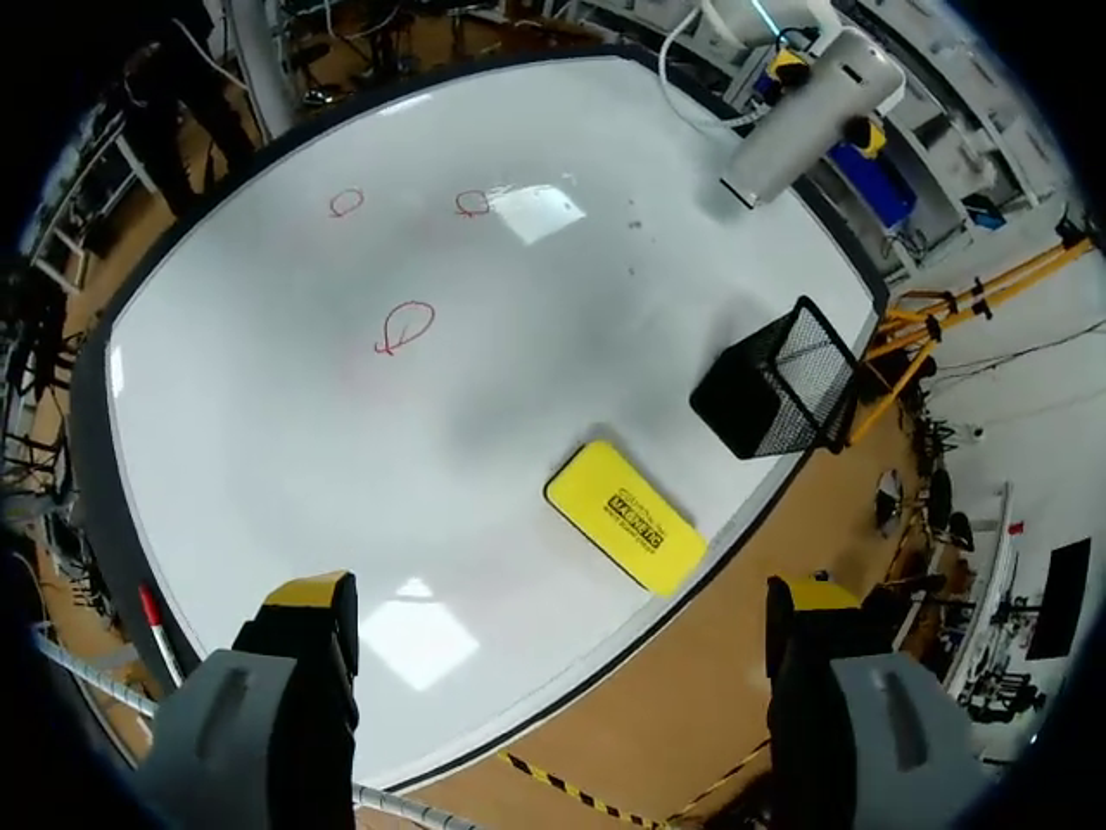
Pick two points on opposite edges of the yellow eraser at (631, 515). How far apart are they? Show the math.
Real size ≈ 4.9 cm
Opposite edges: (600, 547), (656, 491)
Size in the image = sqrt((656 - 600)^2 + (547 - 491)^2) = 79 px
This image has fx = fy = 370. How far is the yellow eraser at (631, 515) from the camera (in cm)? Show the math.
Depth = focal length * real size / size in the image = 370 * 4.9 / 79 = 22.9 cm
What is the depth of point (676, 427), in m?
0.261
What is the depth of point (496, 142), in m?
0.280
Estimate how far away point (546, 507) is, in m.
0.233
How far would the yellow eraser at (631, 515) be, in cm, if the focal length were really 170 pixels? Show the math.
Depth = focal length * real size / size in the image = 170 * 4.9 / 79 = 10.5 cm
